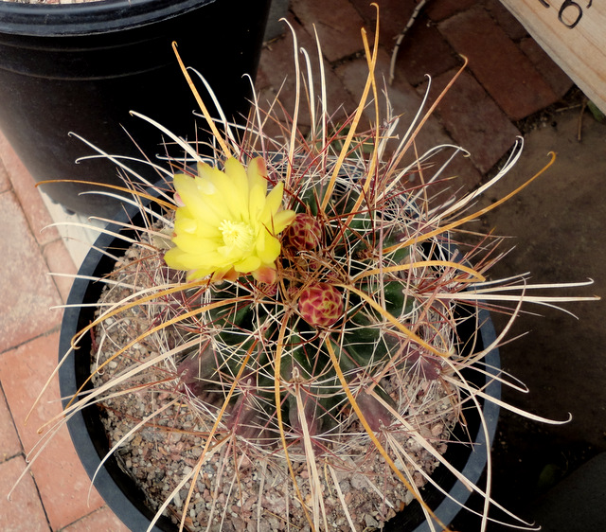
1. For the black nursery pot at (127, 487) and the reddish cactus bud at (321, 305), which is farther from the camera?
the black nursery pot
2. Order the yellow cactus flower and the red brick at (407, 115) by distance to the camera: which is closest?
the yellow cactus flower
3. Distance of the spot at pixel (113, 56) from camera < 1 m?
yep
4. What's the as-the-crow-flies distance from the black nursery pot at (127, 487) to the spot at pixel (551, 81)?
0.654 m
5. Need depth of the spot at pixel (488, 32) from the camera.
1.002 m
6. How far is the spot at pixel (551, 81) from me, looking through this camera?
0.987 m
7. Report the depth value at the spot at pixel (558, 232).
0.916 m
